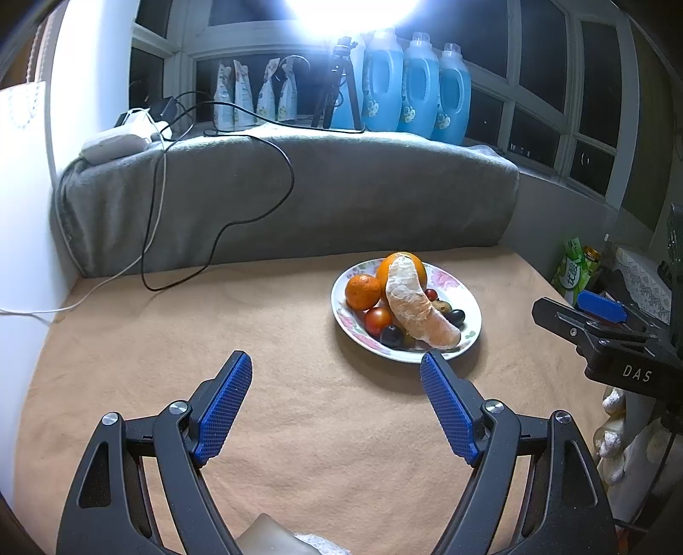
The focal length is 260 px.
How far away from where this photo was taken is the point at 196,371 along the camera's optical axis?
0.23 meters

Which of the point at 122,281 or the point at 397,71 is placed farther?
the point at 397,71

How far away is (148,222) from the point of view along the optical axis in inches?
11.43

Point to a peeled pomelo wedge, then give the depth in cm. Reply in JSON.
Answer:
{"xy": [416, 305], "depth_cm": 25.0}

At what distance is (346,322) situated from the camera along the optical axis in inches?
10.73

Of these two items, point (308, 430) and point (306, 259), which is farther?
point (306, 259)

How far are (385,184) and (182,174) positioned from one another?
0.946 ft

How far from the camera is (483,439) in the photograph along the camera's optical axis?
60mm

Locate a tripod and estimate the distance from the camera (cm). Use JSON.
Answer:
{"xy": [337, 84], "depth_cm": 37.5}

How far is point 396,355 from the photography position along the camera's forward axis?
0.23 m

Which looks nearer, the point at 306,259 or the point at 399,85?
the point at 306,259

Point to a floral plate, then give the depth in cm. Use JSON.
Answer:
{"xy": [470, 307], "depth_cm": 29.3}

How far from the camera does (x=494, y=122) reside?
1.02m

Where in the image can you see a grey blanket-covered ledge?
[298, 192]

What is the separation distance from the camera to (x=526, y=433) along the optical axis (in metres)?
0.06

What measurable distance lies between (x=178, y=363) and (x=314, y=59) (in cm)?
85.8

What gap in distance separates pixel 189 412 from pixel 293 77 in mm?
858

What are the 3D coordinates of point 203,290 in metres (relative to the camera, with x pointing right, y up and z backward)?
(-0.184, -0.009, -0.330)

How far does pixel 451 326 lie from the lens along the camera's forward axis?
0.24 m

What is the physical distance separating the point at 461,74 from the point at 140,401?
2.830ft

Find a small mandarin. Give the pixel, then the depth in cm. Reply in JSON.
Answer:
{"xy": [363, 291], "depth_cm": 28.2}

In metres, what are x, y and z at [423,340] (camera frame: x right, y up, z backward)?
(0.087, -0.057, -0.250)
